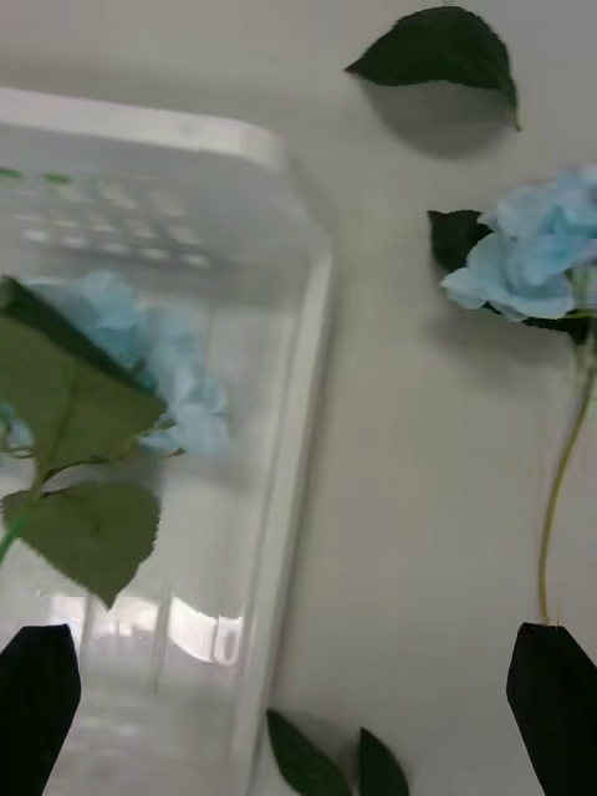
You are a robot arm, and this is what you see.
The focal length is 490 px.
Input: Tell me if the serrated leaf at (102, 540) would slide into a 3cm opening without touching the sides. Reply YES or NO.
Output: NO
